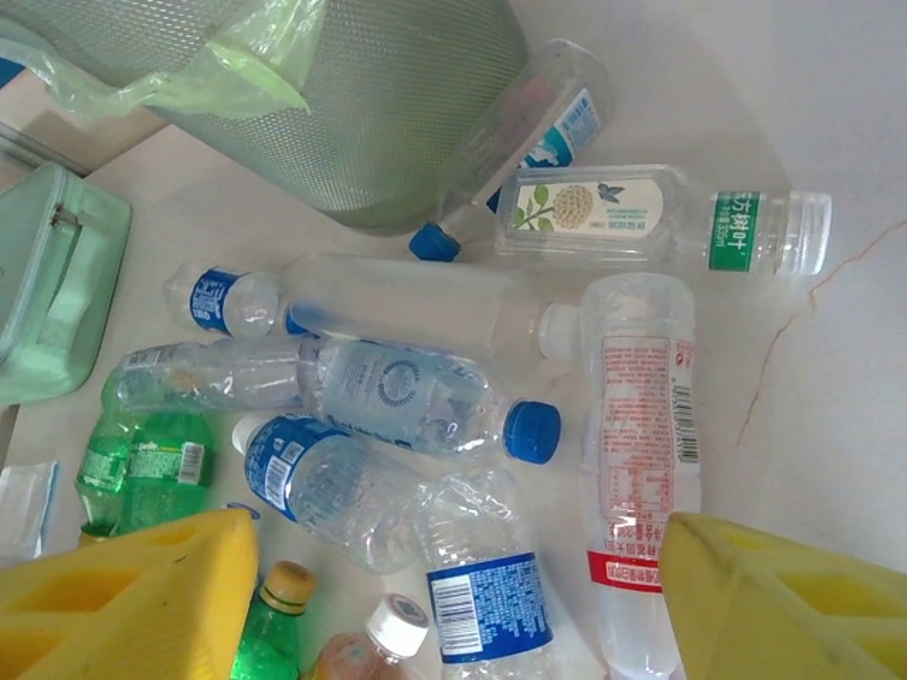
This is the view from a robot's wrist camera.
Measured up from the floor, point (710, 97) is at 0.000 m.
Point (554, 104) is 0.050 m above the floor.
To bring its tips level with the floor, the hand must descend 0.220 m.
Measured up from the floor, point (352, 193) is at 0.067 m.
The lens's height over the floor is 0.306 m.
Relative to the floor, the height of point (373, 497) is 0.053 m.
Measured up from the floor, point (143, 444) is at 0.057 m.
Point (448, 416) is 0.051 m above the floor.
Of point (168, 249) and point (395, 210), point (395, 210) is higher.
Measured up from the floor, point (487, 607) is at 0.053 m.
